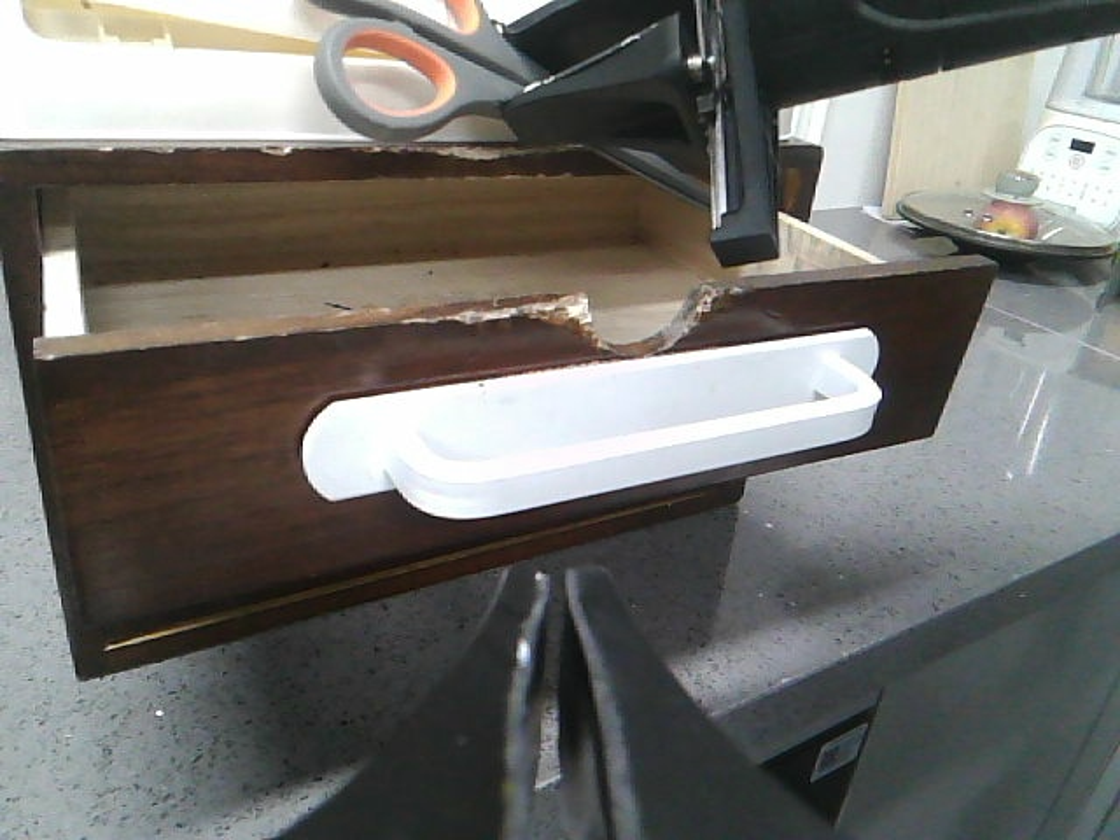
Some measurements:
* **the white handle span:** 18.1cm.
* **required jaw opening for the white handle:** 3.7cm.
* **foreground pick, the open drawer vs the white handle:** The open drawer.
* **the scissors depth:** 29.6cm.
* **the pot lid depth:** 112.1cm.
